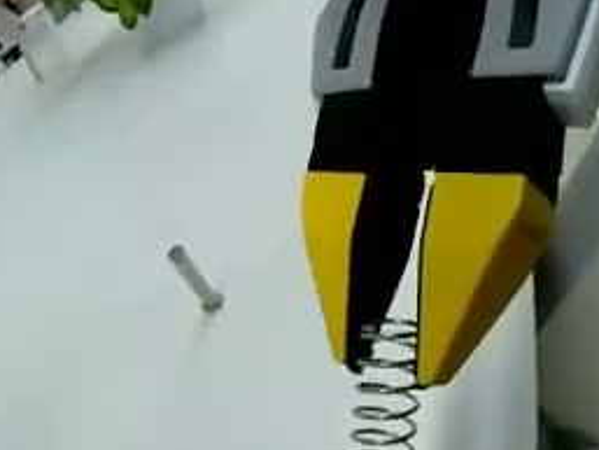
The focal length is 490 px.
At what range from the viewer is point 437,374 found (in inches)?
3.85

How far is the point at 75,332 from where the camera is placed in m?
0.373

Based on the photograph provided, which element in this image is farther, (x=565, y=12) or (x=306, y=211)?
(x=306, y=211)

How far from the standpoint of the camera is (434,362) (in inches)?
3.85

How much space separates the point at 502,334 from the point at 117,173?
1.390ft

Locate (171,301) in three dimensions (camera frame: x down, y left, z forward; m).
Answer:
(0.057, 0.098, 0.362)

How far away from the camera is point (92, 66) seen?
82.6 centimetres

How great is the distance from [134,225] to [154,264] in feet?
0.220

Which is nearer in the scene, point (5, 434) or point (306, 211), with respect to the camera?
point (306, 211)

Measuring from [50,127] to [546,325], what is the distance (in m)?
0.721

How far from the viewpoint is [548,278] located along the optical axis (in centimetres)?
30.1

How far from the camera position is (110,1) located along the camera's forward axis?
657 mm

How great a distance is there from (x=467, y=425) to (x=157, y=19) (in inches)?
29.64

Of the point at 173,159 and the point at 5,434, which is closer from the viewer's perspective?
the point at 5,434

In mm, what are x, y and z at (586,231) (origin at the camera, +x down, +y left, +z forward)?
(3, -173, 264)

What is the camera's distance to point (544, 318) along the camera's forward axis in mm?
310

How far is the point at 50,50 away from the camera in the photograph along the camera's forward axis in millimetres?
854

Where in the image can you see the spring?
(388, 416)
